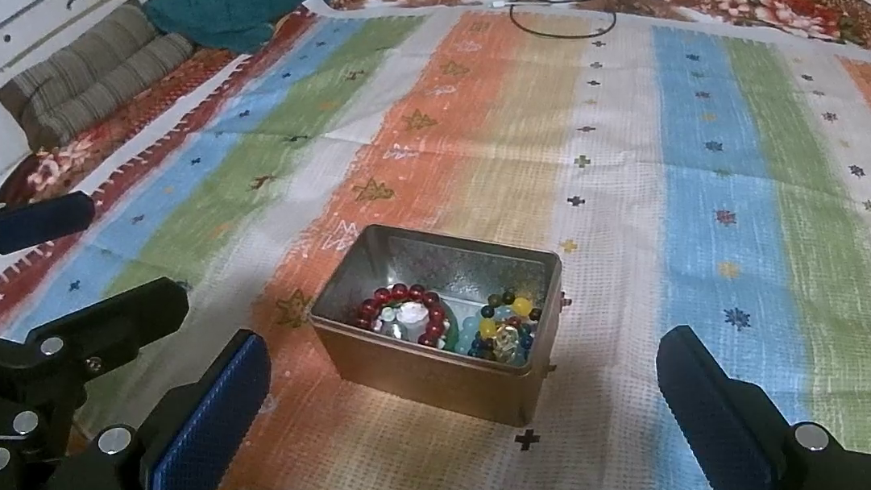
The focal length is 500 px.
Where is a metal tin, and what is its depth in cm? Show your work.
Location: (466, 270)
Edges: (415, 399), (453, 237)
Size in pixels = √((453 - 415)² + (399 - 237)²) = 166 px
True size ≈ 11.1 cm
Depth = focal length × true size / size in pixels = 500 × 11.1 / 166 = 33.4 cm
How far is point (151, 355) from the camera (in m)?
0.326
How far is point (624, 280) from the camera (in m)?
0.368
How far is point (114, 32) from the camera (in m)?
0.749
